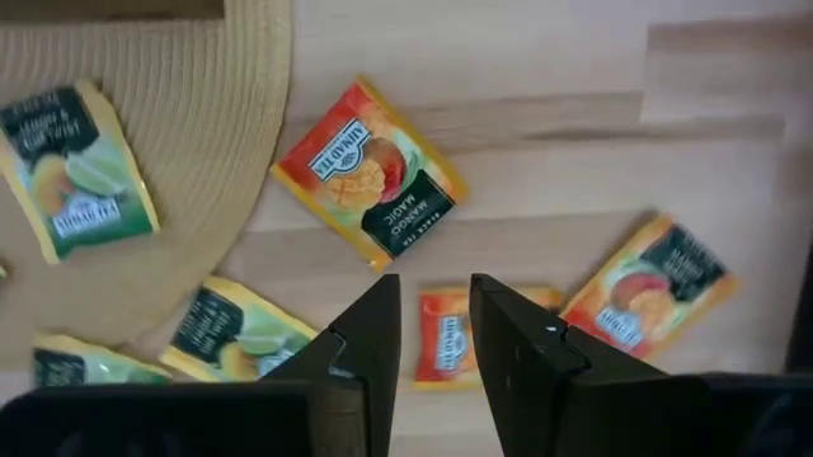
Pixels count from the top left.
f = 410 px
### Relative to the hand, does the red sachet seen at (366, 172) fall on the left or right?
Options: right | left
left

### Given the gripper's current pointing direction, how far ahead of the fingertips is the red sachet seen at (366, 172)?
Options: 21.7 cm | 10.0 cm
10.0 cm

